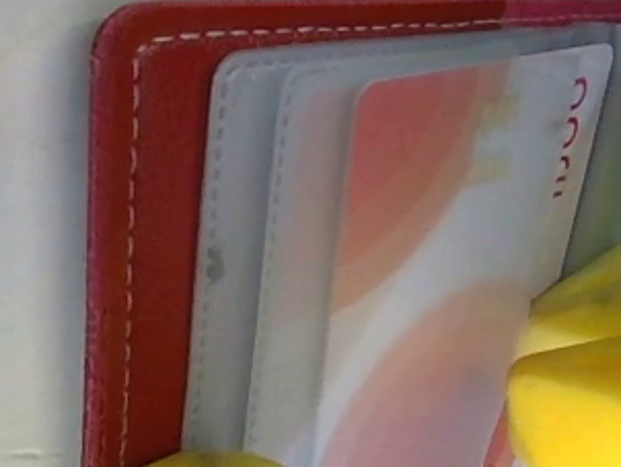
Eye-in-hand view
1. Which is at less depth: the surface at (589,317) or the surface at (229,70)?
the surface at (229,70)
2. What's the distance to the surface at (344,177) from the camera position?
9.4 centimeters
3. Please determine how far apart the surface at (124,101) and the surface at (395,243) are.
4.5 centimeters
4. Work out how far the surface at (288,70) is from the surface at (344,177).
1.6 centimeters
5. What's the straight distance from the surface at (229,70) over to the surface at (155,9)?
0.9 centimeters
6. Assess if the surface at (155,9) is at a larger distance from the camera than the surface at (395,243). Write 1 for yes and 0 for no.
0
7. For this image, determine the depth of the surface at (288,70).
8.2 centimeters
8. So how far away from us is the surface at (124,101) in this picture?
7.2 centimeters
